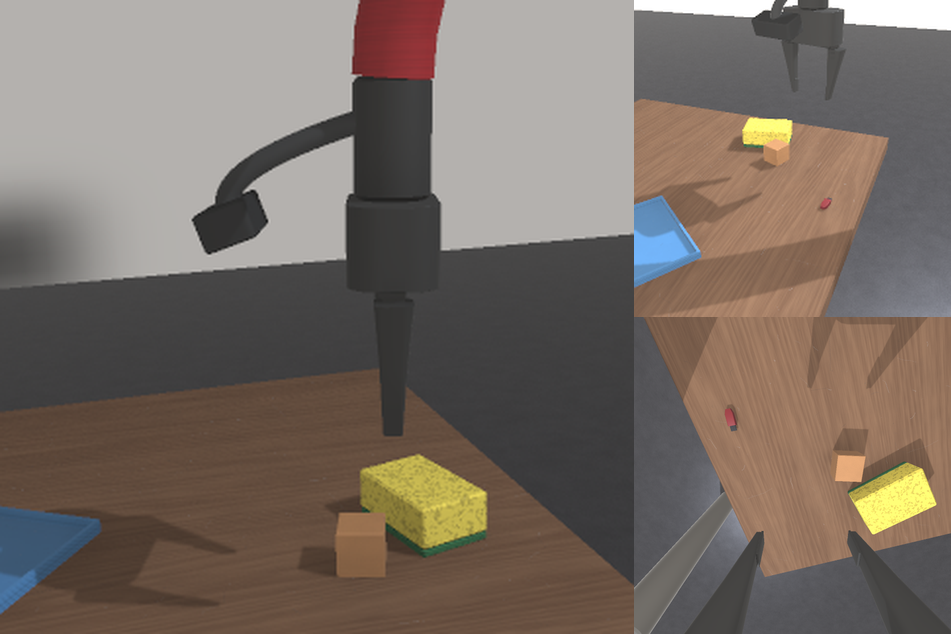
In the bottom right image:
Q: lateral offset of the sponge at column 893, row 496 from the end effector's fingertips. Report lengths in cm. Return JSON. Count left as positive.

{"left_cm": -12.0}

fingers to the plug how far
Report lengths in cm. Return JSON.

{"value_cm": 17.9}

Compute the x-y correction (end-effector frame, no approach) needed to point the gripper at the cube at column 847, row 466. Report lengths in cm. Return JSON. Positive means left and down.

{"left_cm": -5.9, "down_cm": -2.4}

remaining TCP advance to the sponge at column 893, row 496? Report lengths in cm. Return JSON.

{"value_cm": 9.6}

how far do I still have to push forward to be even with the cube at column 847, row 466
Report lengths in cm. Return JSON.

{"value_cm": 10.3}

